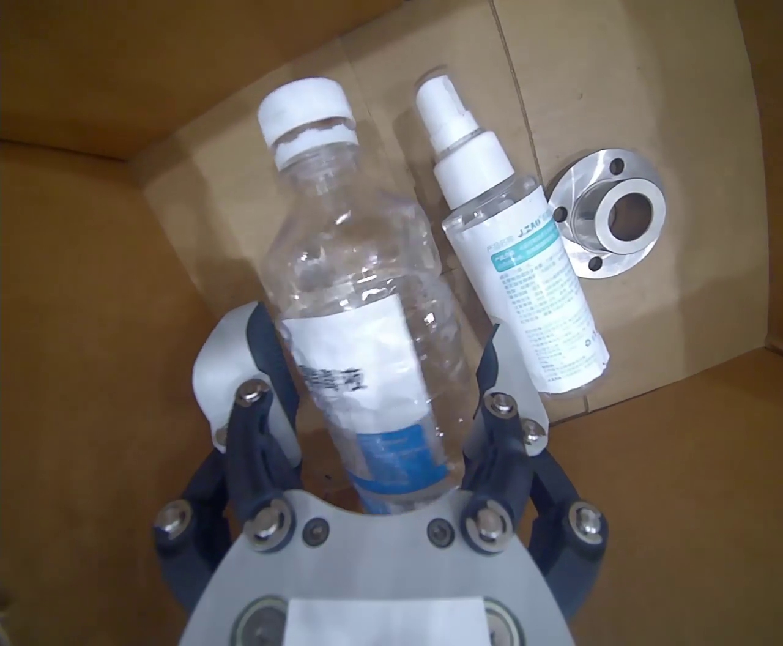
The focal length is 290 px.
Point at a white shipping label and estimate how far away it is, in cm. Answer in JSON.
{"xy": [515, 261], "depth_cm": 11.1}
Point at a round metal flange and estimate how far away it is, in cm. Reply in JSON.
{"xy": [607, 202], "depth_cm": 11.6}
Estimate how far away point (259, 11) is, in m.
0.091
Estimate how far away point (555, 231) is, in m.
0.112
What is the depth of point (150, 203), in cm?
14.0
